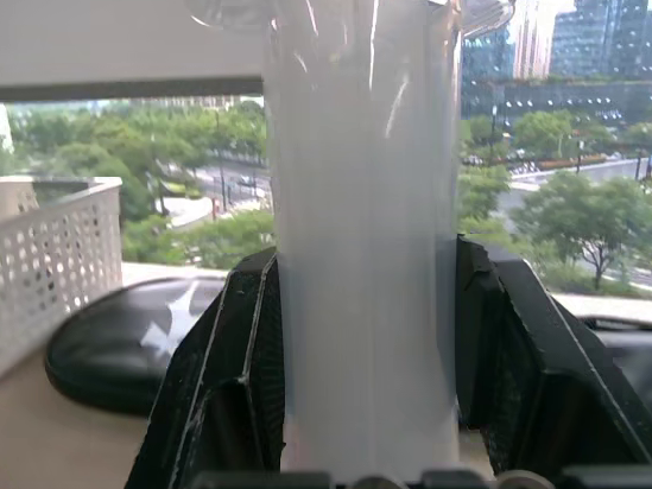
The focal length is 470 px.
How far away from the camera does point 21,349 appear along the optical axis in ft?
1.225

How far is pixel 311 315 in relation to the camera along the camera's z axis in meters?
0.085

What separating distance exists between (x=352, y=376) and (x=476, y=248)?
32mm

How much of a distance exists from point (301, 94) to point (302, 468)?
71 mm

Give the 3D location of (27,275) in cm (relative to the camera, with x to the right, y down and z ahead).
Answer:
(-24.1, 2.6, 36.9)

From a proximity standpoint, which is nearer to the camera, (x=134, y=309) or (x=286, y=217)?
(x=286, y=217)

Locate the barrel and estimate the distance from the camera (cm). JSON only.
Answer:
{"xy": [359, 246], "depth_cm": 8.1}

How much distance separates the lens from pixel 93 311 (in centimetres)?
42.5

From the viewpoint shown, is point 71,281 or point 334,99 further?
point 71,281

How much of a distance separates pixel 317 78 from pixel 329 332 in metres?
0.044

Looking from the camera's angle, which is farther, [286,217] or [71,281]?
[71,281]

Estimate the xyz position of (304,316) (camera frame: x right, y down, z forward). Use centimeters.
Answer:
(-0.4, 1.3, 8.6)

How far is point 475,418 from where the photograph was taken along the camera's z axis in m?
0.079

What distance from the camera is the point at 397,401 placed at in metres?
0.086

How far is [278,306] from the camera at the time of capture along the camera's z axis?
0.088 metres

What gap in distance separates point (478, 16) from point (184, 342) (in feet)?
0.263

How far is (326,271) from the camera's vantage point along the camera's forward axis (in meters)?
0.083

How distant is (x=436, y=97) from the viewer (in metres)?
0.080
